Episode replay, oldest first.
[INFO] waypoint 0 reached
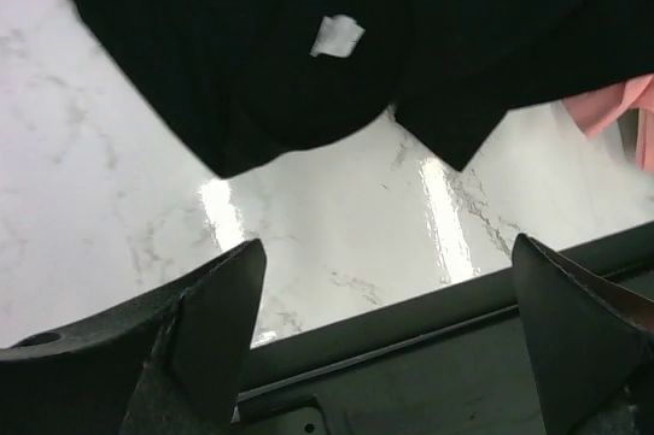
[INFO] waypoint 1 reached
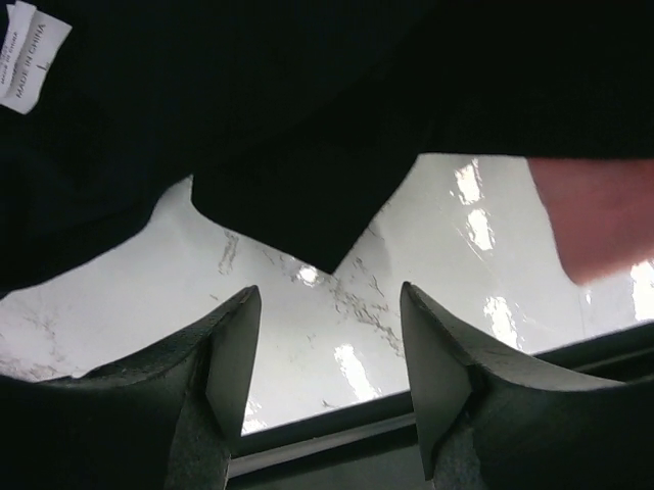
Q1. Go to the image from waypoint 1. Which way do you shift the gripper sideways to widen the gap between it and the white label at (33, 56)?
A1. right

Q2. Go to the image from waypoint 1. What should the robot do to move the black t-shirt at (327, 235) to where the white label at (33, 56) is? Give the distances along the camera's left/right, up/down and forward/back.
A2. left: 95mm, up: 57mm and back: 26mm

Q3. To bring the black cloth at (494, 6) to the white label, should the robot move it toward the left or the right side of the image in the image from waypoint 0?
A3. left

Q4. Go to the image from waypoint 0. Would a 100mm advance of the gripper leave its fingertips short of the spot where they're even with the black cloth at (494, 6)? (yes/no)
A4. yes

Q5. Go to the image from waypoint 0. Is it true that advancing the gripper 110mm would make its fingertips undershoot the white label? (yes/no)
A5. yes

